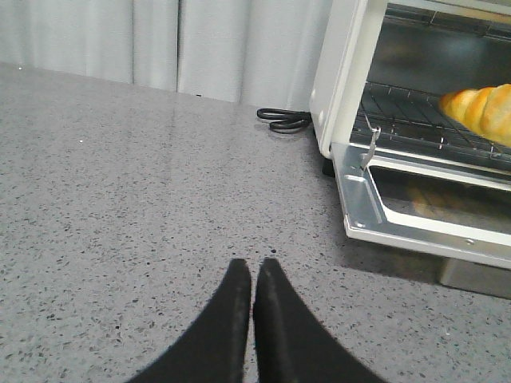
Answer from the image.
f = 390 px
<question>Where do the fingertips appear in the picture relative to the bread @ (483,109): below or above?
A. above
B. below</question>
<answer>B.</answer>
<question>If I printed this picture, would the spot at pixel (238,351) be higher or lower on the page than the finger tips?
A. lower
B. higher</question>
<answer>A.</answer>
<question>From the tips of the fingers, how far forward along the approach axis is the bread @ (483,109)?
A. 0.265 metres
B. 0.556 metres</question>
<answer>A.</answer>
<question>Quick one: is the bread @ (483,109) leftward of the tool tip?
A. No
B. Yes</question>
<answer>A.</answer>
